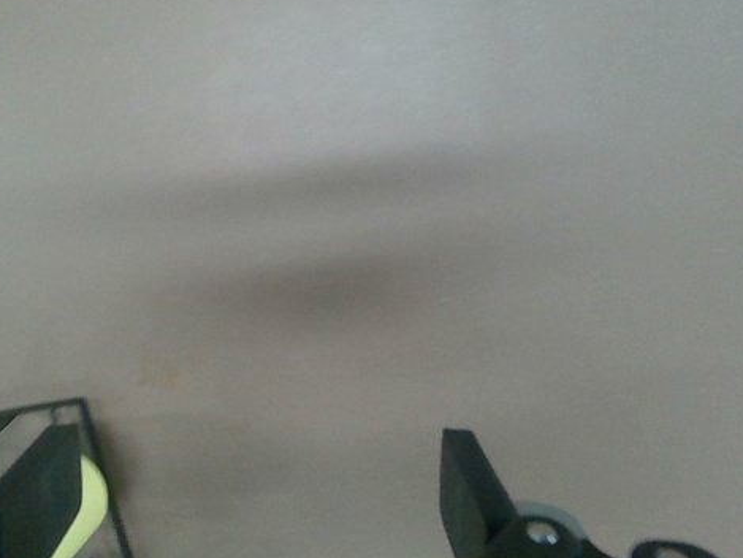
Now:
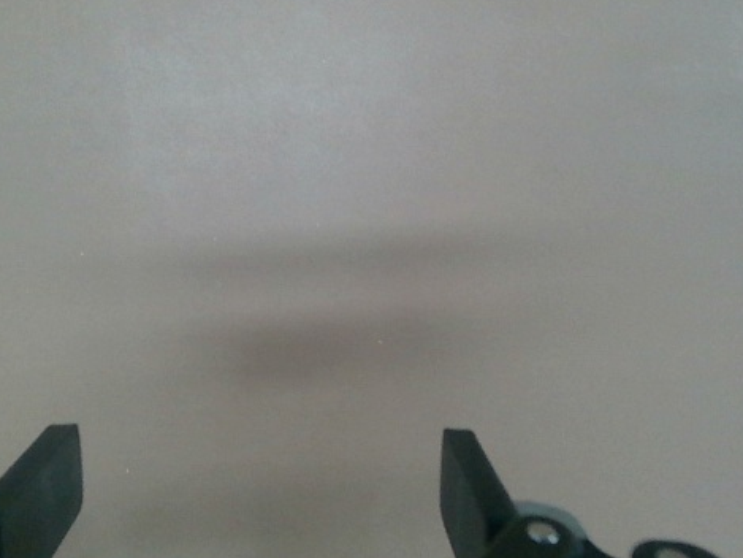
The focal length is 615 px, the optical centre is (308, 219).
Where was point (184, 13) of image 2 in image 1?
[573, 11]
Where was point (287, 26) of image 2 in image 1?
[698, 15]
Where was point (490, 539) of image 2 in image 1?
on the gripper
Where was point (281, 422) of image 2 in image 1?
[677, 469]
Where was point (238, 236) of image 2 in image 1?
[633, 267]
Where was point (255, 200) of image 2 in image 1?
[655, 224]
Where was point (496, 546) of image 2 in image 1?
on the gripper
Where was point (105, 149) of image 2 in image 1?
[479, 177]
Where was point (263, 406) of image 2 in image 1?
[657, 453]
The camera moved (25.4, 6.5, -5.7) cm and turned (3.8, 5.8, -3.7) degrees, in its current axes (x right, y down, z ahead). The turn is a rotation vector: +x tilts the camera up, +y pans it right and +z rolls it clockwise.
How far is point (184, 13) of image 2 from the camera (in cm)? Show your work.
Match in image 1: (573, 11)
Lens distortion: small
With the camera's turn undone = (573, 11) rotated by (-3.8, -5.8, 3.7) degrees = (509, 77)
Shift in x = 509 - 184 = 325 px
Pixels from centre = 509 - 308 = 201 px
Depth = (focal length * move right - pixels from centre * move ahead) / shift = (615 * 25.4 - 201 * (-5.7)) / 325 = (15621 - (-1145.7)) / 325 = 16766.7 / 325 = 51.6 cm
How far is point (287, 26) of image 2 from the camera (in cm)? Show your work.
Match in image 1: (698, 15)
Lens distortion: small
With the camera's turn undone = (698, 15) rotated by (-3.8, -5.8, 3.7) degrees = (620, 91)
Shift in x = 620 - 287 = 333 px
Pixels from centre = 620 - 308 = 312 px
Depth = (focal length * move right - pixels from centre * move ahead) / shift = (615 * 25.4 - 312 * (-5.7)) / 333 = (15621 - (-1778.4)) / 333 = 17399.4 / 333 = 52.3 cm
